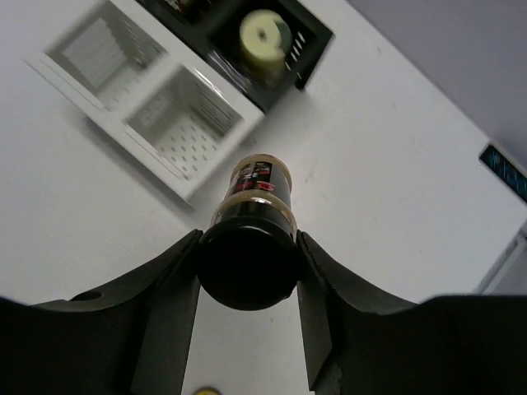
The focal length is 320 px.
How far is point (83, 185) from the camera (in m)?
0.40
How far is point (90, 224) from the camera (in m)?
0.39
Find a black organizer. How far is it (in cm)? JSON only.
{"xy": [206, 25], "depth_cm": 29.7}
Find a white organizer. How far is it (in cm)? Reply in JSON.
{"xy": [132, 57], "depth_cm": 37.9}
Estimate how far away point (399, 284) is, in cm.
43.0
